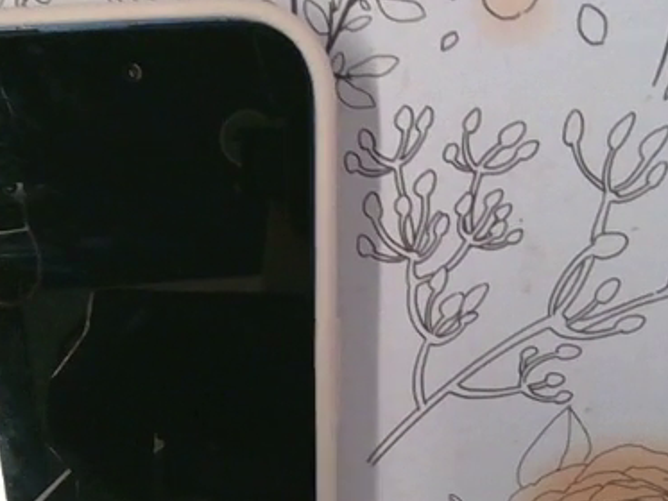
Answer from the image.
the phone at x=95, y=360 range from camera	123 millimeters
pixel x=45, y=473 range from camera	125 millimeters
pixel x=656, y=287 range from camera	132 millimeters
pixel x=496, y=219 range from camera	130 millimeters
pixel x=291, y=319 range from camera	125 millimeters
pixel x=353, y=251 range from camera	130 millimeters
